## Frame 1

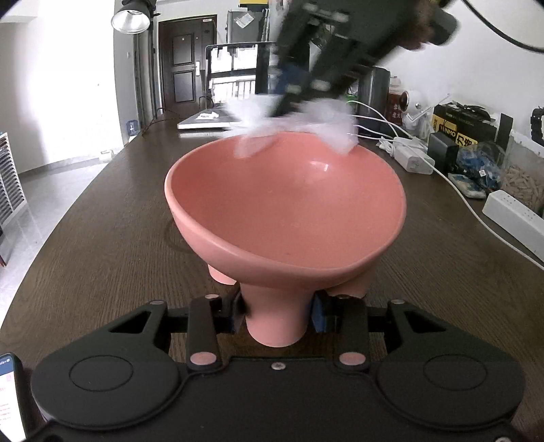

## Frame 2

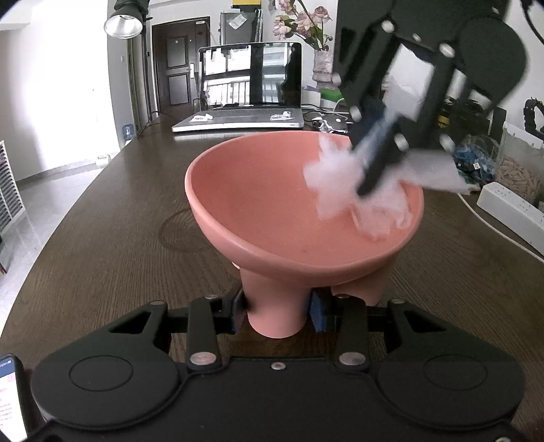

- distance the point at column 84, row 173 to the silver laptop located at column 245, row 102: 305 cm
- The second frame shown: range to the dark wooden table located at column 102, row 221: 22 cm
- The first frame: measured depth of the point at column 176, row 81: 368 cm
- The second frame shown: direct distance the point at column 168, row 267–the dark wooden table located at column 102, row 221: 12 cm
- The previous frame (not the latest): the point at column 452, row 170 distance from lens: 34 cm
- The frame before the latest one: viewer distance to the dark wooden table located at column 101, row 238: 20 cm
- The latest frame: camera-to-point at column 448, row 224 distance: 22 cm
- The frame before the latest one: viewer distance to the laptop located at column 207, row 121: 53 cm
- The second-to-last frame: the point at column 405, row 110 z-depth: 56 cm
